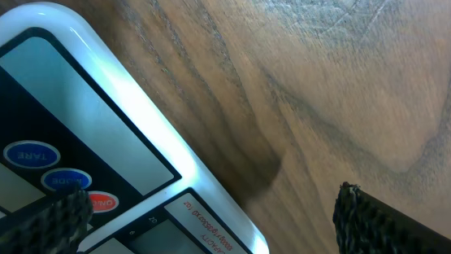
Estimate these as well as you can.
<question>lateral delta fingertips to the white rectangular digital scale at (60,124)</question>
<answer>0.047 m left, more or less.</answer>
